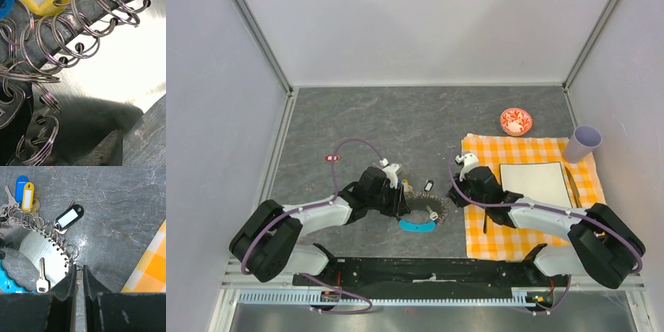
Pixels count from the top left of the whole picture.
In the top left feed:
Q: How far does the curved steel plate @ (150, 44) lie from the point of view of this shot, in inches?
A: 5.9
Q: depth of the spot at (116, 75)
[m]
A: 0.149
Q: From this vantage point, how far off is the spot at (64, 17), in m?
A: 0.139
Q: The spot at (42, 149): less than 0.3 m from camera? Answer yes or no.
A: Yes
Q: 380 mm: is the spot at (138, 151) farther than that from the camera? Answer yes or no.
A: No
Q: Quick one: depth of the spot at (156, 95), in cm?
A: 15.8
